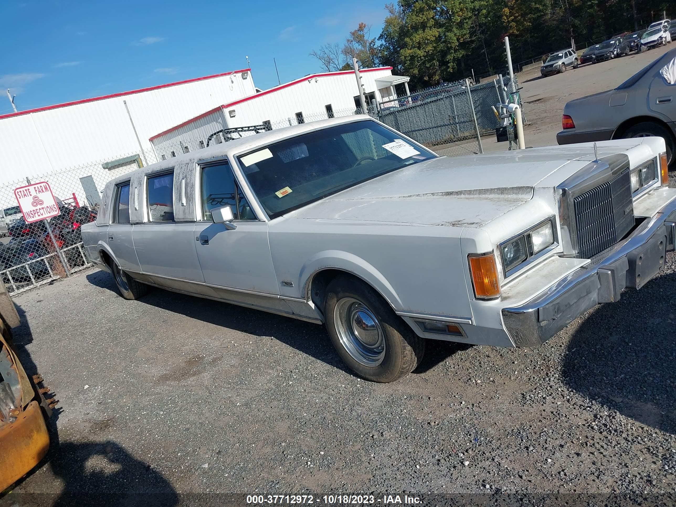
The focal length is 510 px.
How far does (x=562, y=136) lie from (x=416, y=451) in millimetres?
5657

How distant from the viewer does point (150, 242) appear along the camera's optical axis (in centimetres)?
537

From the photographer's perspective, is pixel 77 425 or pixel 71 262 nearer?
pixel 77 425

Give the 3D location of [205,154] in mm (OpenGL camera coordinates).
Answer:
(-1162, 867, -4465)

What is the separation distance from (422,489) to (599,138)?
5.67 meters

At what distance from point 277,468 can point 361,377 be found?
96 cm

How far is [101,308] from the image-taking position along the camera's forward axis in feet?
24.0

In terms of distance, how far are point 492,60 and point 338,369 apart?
206 feet

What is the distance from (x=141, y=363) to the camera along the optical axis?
502cm

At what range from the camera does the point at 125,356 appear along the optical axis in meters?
5.32

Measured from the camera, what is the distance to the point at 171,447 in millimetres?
3445

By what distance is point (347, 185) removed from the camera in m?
4.09

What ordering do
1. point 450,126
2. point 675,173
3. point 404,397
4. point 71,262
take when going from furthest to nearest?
point 450,126
point 71,262
point 675,173
point 404,397

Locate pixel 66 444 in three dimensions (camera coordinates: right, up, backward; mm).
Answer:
(-2042, -1436, -3828)

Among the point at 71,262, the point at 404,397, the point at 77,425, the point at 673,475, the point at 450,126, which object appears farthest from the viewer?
the point at 450,126

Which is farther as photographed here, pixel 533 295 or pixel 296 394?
pixel 296 394

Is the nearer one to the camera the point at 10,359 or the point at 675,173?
the point at 10,359

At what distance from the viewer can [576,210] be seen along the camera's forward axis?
287 centimetres

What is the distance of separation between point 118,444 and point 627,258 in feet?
11.6

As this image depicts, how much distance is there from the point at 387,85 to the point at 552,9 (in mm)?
25539

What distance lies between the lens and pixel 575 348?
340 centimetres

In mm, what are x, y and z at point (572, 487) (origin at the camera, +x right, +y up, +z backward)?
(1057, -1053, -2293)

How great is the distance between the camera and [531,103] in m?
22.5
